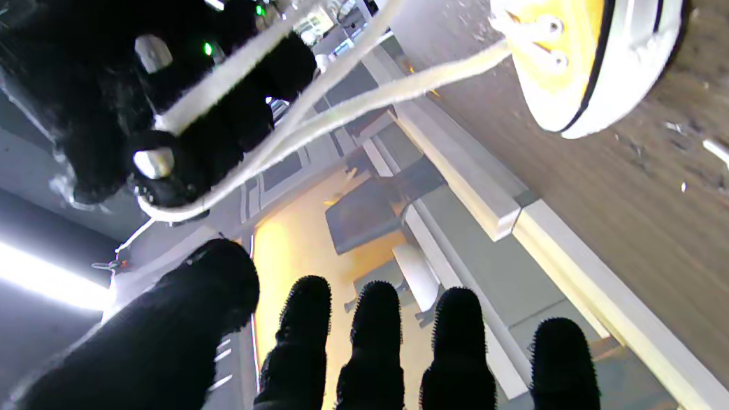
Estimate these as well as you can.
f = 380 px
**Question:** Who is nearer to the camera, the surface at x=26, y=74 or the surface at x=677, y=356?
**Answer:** the surface at x=26, y=74

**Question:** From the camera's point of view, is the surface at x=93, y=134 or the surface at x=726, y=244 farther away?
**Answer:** the surface at x=726, y=244

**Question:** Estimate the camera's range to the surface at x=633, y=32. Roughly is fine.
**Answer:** roughly 0.15 m

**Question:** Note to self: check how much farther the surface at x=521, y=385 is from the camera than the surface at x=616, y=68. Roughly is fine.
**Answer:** roughly 0.26 m

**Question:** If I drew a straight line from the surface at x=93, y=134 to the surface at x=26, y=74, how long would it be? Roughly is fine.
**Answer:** roughly 0.02 m

